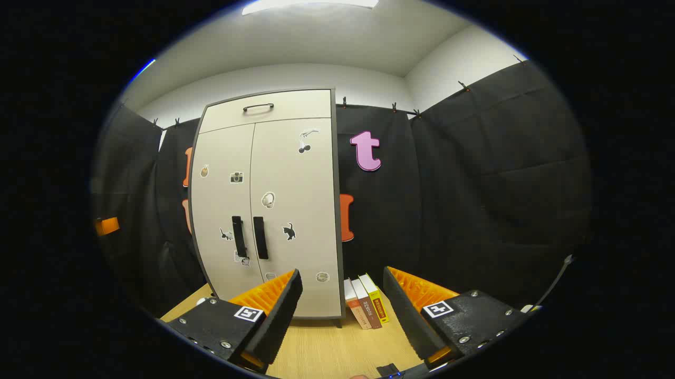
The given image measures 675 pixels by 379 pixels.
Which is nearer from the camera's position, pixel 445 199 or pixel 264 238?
pixel 264 238

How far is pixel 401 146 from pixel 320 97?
1.060 m

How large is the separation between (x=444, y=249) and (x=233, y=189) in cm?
147.8

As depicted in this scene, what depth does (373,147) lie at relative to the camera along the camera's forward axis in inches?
53.17

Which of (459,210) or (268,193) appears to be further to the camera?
(459,210)

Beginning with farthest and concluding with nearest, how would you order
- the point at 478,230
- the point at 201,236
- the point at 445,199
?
1. the point at 445,199
2. the point at 478,230
3. the point at 201,236

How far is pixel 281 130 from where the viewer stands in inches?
22.38

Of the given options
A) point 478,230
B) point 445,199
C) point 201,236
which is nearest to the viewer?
point 201,236

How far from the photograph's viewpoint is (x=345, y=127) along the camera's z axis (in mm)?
1290

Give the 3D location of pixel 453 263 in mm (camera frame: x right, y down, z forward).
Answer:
(906, 624, 988)

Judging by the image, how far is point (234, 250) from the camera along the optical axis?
1.699ft

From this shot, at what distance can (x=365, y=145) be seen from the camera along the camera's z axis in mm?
1319

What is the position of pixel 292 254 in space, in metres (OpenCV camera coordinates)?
(-0.163, 0.248, 0.553)

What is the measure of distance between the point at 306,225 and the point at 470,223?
1127mm

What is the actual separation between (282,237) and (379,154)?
112.8 centimetres

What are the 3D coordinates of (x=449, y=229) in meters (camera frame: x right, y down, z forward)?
(0.881, 0.329, 1.108)

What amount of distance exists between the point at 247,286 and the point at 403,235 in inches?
50.31

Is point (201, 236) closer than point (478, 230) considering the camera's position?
Yes

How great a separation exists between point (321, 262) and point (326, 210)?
223 millimetres

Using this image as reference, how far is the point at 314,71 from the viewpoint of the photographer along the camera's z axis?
1.512 metres

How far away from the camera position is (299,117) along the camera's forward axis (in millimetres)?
579

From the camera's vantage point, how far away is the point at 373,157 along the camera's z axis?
134.5cm

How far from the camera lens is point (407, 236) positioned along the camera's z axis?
1383mm
